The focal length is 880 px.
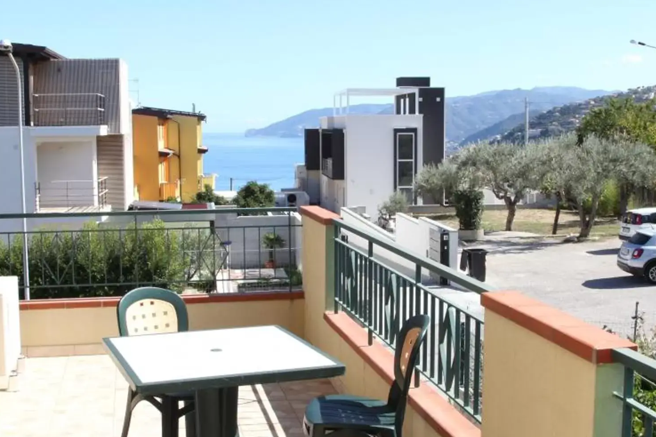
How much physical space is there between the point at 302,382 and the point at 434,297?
6.69 feet

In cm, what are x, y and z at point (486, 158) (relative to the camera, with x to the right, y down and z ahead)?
(596, -224, 3317)

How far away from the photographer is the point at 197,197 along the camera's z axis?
42122 mm

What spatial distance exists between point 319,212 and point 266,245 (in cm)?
212

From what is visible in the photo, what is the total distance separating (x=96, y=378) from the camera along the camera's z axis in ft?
19.4

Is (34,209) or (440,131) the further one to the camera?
(440,131)

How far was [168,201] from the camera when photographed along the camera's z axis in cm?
3372

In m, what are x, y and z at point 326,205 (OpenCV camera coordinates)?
(-0.06, -0.59, 40.78)

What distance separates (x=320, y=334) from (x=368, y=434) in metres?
2.55

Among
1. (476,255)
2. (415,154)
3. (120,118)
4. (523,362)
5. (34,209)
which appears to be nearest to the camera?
(523,362)

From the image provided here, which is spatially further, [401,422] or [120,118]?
[120,118]

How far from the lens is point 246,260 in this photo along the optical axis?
8190 mm

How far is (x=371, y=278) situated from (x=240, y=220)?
14793 millimetres

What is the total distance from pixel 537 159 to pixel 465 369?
97.0ft

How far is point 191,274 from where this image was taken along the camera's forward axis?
24.9 feet

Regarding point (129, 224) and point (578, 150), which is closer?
point (129, 224)

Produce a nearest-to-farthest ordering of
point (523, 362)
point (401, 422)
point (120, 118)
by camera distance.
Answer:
point (523, 362) → point (401, 422) → point (120, 118)

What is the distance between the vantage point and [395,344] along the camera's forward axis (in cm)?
402

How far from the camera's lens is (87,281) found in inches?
276

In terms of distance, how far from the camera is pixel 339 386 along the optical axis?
5.62 m

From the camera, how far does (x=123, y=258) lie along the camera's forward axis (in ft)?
23.4

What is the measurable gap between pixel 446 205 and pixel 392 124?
4.27 meters

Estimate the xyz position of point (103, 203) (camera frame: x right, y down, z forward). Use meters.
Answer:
(-7.40, -0.50, 29.14)
